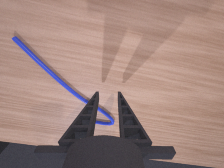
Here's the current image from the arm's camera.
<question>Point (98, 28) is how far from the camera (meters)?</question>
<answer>0.130 m</answer>
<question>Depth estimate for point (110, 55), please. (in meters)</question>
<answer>0.146 m</answer>
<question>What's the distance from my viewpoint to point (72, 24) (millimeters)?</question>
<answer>128 mm</answer>
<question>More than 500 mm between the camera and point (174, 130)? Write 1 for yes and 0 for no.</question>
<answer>0</answer>
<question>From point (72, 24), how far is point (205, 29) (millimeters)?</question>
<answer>164 mm</answer>
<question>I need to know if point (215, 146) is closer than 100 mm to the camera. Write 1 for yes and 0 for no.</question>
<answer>0</answer>
